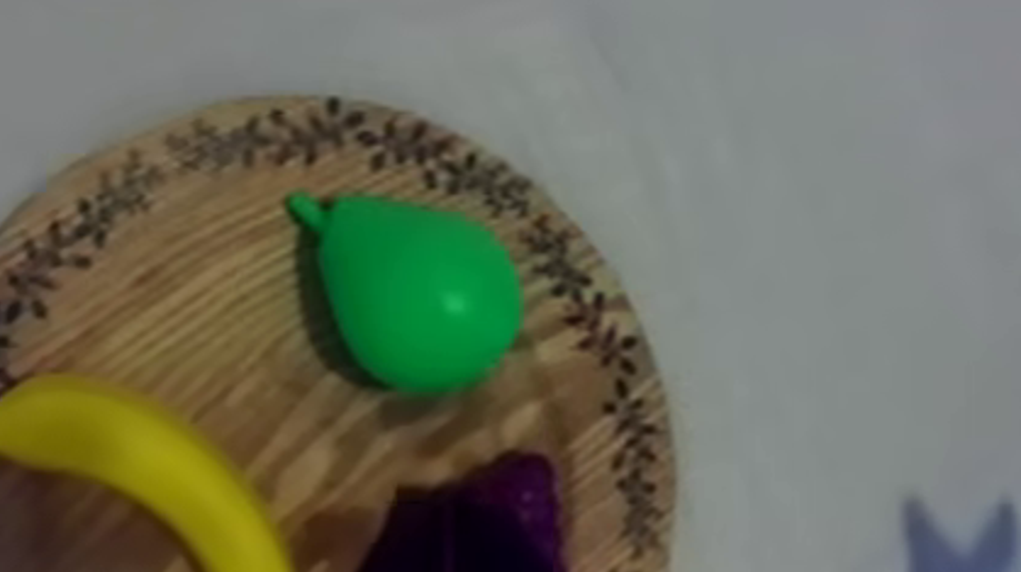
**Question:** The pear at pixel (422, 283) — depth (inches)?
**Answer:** It's 13.6 in away.

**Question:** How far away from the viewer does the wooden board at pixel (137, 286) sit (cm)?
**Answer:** Roughly 35.6 cm from the viewpoint.

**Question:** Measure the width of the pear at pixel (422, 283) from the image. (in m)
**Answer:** Close to 0.068 m.

